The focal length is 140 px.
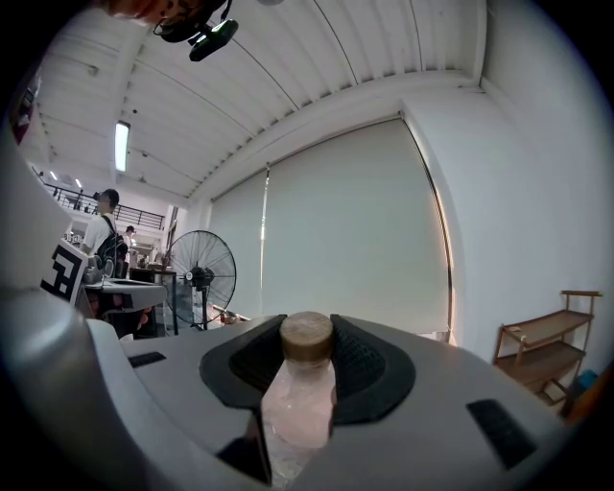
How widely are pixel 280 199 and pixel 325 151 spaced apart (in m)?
0.762

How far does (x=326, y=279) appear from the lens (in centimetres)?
121.8

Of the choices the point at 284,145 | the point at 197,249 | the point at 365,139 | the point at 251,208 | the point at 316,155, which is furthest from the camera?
the point at 251,208

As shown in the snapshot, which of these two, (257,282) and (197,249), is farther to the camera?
(257,282)

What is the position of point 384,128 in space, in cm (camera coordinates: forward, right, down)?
(114.4, 75.9, -117.0)

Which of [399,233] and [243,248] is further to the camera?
[243,248]

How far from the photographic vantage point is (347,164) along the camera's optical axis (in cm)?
128.9

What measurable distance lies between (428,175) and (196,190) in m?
4.038

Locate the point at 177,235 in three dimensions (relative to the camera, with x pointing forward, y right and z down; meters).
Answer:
(3.443, -3.902, -0.261)

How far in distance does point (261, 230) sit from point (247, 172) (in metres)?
1.106

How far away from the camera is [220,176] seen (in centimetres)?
220.0

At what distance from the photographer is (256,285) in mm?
1639

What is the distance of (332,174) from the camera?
53.52 inches

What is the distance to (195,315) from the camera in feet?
6.977

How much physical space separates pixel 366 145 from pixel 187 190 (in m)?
3.825

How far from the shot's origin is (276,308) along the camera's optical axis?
1.432 m

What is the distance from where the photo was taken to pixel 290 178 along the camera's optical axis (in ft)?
5.378
